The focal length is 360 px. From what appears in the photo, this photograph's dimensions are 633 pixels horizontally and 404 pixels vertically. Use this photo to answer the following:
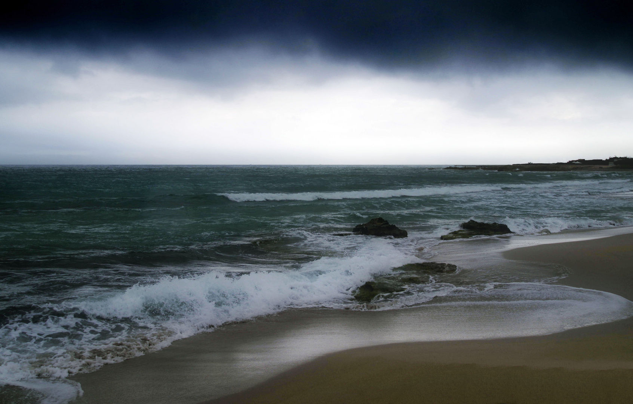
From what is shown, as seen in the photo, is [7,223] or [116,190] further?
[116,190]

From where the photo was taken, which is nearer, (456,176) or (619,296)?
(619,296)

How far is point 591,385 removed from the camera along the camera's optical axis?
276 cm

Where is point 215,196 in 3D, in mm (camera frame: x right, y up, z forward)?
(-7120, 356, 25344)

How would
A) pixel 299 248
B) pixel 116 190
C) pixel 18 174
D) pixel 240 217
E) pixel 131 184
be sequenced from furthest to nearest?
pixel 18 174, pixel 131 184, pixel 116 190, pixel 240 217, pixel 299 248

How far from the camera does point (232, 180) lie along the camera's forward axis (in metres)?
44.4

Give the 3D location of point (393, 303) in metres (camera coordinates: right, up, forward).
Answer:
(1.14, -1.50, 5.30)

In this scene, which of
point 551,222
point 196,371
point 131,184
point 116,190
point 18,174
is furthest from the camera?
point 18,174

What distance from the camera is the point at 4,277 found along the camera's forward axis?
6801 millimetres

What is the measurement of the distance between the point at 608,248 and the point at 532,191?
25.5 metres

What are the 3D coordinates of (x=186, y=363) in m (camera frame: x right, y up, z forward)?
(-1.29, -1.61, 3.58)

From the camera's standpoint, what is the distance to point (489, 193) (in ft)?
97.7

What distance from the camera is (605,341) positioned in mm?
3682

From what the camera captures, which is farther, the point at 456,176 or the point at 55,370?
the point at 456,176

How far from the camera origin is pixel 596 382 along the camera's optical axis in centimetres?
279

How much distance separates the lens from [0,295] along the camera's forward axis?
18.5ft

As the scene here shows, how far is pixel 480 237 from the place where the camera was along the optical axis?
1084cm

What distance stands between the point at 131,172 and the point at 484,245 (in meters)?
72.7

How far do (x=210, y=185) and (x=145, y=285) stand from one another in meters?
32.9

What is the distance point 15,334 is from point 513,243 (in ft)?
34.7

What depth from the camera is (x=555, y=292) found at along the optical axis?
217 inches

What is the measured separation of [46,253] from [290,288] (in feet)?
23.4

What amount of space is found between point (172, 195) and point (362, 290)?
2216 centimetres
